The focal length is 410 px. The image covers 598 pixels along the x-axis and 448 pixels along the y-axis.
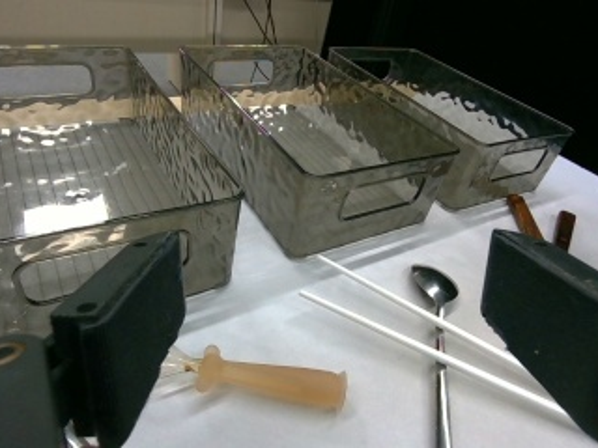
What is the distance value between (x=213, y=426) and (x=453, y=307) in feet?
0.615

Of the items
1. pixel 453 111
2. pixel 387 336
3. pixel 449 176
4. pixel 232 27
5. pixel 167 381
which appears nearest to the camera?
pixel 167 381

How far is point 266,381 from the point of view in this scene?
216mm

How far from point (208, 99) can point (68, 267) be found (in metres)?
0.195

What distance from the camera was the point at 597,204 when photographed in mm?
463

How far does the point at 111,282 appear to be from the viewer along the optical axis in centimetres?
7.2

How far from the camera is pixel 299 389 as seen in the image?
216 millimetres

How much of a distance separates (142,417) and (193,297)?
0.080 m

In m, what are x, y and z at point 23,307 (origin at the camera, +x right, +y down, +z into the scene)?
(-0.136, 0.041, 0.199)

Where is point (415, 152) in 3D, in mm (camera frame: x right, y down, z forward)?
(107, -66, 370)

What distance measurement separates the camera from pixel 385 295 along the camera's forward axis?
11.43 inches

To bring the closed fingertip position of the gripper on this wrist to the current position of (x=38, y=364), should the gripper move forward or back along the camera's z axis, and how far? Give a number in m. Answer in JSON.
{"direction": "back", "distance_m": 0.057}

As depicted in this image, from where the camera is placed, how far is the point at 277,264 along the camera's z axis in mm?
302

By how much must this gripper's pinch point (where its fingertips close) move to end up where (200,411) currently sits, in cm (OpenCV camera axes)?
(-6.1, 8.9, 9.4)

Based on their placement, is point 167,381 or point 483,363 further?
point 483,363

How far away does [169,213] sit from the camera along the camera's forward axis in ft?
0.690

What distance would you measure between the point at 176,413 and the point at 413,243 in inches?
9.09

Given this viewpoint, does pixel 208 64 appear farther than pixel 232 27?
No

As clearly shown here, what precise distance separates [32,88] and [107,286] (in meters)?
0.432

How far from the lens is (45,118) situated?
39.1cm

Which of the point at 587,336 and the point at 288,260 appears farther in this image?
the point at 288,260

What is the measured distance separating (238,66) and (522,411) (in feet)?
1.404

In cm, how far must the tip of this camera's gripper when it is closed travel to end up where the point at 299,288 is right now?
17.9

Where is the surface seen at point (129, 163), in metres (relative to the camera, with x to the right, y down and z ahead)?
(-0.153, -0.055, 0.367)

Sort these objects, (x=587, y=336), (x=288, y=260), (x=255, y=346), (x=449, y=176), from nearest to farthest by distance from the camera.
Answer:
(x=587, y=336) < (x=255, y=346) < (x=288, y=260) < (x=449, y=176)

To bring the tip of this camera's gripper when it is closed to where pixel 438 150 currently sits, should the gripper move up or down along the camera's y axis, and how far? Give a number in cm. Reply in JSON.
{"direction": "up", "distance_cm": 7.1}

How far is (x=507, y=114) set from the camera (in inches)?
18.95
